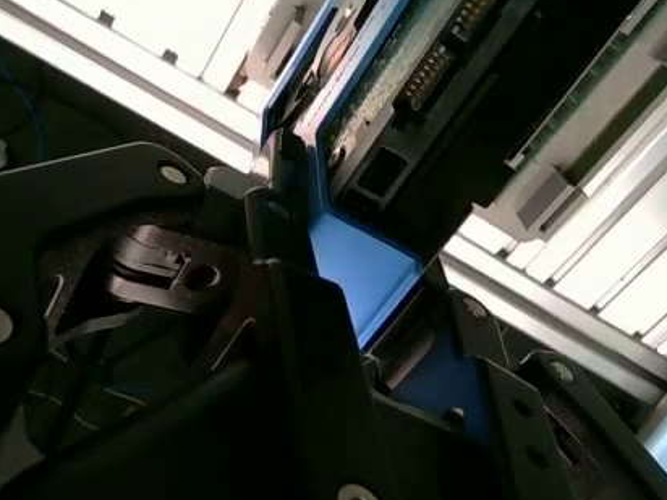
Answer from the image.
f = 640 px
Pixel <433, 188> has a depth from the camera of 13.4 centimetres.
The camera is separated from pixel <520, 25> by 11.9 centimetres.
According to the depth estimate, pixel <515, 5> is 12.0 centimetres from the camera.
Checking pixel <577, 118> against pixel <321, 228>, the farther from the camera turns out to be pixel <577, 118>.
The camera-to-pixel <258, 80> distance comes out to 35.6 centimetres.
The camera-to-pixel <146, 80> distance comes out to 36.1 centimetres.
